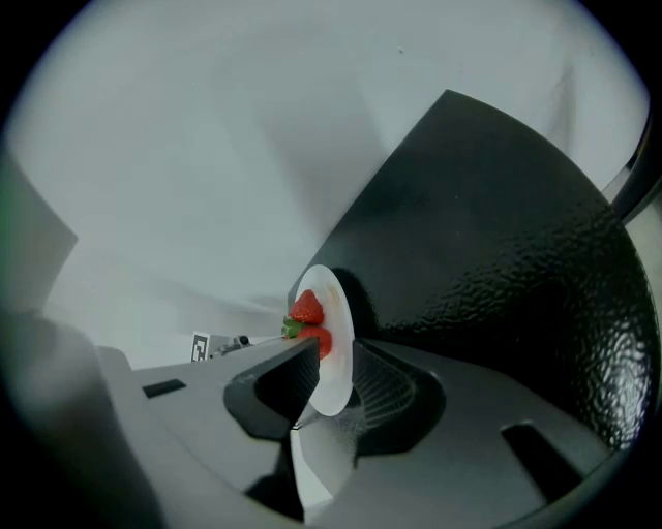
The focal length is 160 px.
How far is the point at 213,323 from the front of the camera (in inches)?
18.36
